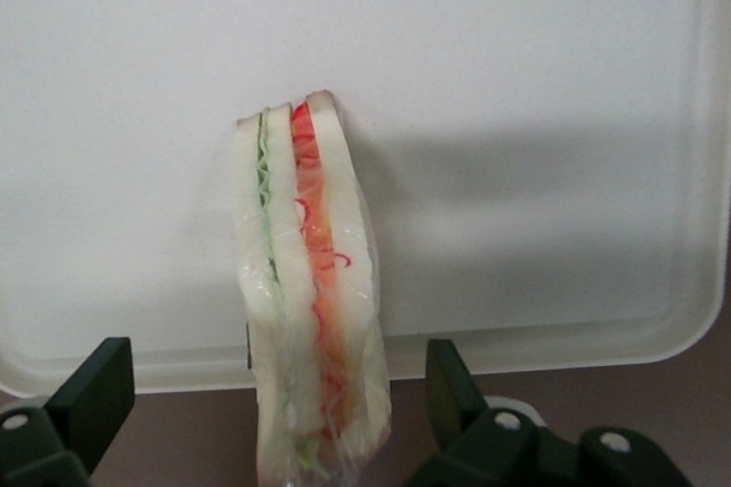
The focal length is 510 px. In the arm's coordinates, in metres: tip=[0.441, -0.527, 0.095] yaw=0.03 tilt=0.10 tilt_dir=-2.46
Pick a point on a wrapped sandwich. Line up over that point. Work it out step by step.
Wrapped sandwich: at (305, 296)
Going straight down, the gripper lands at: (283, 346)
Gap right in the picture ≈ 0.006 m
Gap up in the picture ≈ 0.014 m
Picture right, in the arm's axes = (cos(yaw), sin(yaw)) = (cos(0.03), sin(0.03)) = (1.000, 0.030)
Picture up, in the arm's axes = (-sin(yaw), cos(yaw)) = (-0.030, 1.000)
Move = gap right × picture right + gap up × picture up = 0.006 × (1.000, 0.030) + 0.014 × (-0.030, 1.000) = (0.006, 0.014) m
Goal = tip + move = (0.441, -0.527) + (0.006, 0.014) = (0.447, -0.513) m
Length of the move = √(0.006² + 0.014²) = 0.015 m
Lined up before the move (within 0.02 m)? 0.015 < 0.02, so yes
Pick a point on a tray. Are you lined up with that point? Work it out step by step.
Tray: at (96, 61)
Going straight down, the gripper lands at: (283, 346)
Gap right in the picture ≈ -0.098 m
Gap up in the picture ≈ 0.092 m
Picture right, in the arm's axes = (cos(yaw), sin(yaw)) = (cos(0.03), sin(0.03)) = (1.000, 0.030)
Picture up, in the arm's axes = (-sin(yaw), cos(yaw)) = (-0.030, 1.000)
Move = gap right × picture right + gap up × picture up = -0.098 × (1.000, 0.030) + 0.092 × (-0.030, 1.000) = (-0.101, 0.089) m
Goal = tip + move = (0.441, -0.527) + (-0.101, 0.089) = (0.340, -0.438) m
Length of the move = √((-0.101)² + 0.089²) = 0.135 m
Lined up (within 0.02 m)? 0.135 ≥ 0.02, so no
